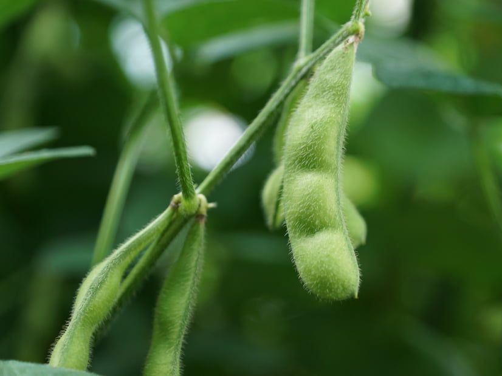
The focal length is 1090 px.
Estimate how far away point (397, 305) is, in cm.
41.1
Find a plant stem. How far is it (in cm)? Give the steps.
Position in the image: (270, 109)
Edges: (200, 192), (347, 23)
Size in pixels = √((347 − 200)² + (192 − 23)²) = 224 px
Real size ≈ 4.4 cm
Depth = focal length × real size / size in pixels = 1090 × 4.4 / 224 = 21.4 cm
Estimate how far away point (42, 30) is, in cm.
40.3
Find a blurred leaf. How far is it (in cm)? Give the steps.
Position in the image: (225, 16)
Edges: (164, 25), (295, 5)
Size in pixels = √((295 − 164)² + (25 − 5)²) = 133 px
Real size ≈ 3.7 cm
Depth = focal length × real size / size in pixels = 1090 × 3.7 / 133 = 30.3 cm
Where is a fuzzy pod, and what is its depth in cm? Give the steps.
Position in the image: (320, 180)
Edges: (320, 296), (336, 47)
Size in pixels = √((336 − 320)² + (296 − 47)²) = 250 px
Real size ≈ 4.8 cm
Depth = focal length × real size / size in pixels = 1090 × 4.8 / 250 = 20.9 cm
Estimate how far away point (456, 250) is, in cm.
38.9
